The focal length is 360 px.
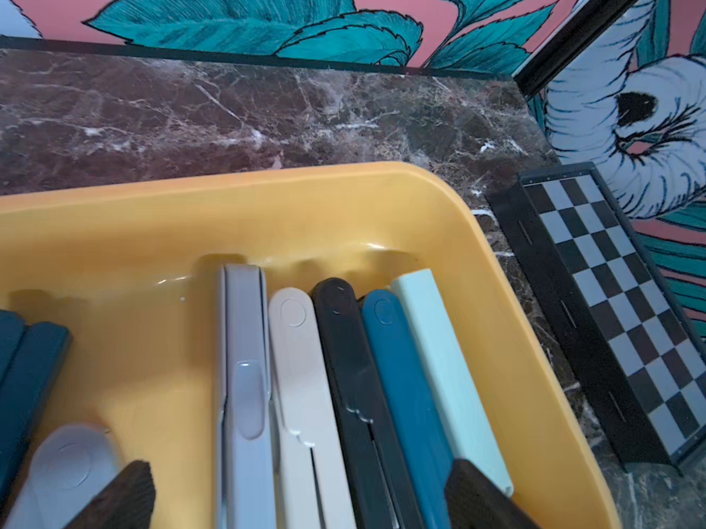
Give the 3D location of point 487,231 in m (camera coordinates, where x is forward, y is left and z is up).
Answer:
(0.373, -0.125, 0.029)

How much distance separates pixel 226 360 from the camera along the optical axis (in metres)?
0.178

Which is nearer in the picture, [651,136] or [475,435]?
[475,435]

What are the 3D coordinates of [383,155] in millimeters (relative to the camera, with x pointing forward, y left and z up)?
(347, -26, 95)

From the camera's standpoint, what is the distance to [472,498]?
87 mm

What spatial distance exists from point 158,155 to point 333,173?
13.3 centimetres

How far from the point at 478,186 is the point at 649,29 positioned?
282 millimetres

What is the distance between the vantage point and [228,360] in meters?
0.177

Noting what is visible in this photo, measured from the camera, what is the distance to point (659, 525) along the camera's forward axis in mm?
325

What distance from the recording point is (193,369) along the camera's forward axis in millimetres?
195

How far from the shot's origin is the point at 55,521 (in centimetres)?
12.6

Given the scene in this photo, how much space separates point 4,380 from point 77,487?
0.055 metres

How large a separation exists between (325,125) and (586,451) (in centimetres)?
28.5

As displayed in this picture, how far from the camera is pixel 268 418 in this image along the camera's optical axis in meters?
0.174

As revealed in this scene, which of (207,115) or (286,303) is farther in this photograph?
(207,115)

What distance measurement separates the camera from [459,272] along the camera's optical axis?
25.2 centimetres

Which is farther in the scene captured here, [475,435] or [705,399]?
[705,399]

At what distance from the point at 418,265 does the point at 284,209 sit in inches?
4.49

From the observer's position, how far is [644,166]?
0.499 meters

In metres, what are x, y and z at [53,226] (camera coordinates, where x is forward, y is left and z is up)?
(0.136, 0.128, 0.015)

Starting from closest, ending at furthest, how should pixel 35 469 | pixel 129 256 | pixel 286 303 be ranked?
pixel 35 469 < pixel 129 256 < pixel 286 303

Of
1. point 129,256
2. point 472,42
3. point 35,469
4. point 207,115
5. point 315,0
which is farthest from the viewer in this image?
point 472,42

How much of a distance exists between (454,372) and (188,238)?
0.587ft
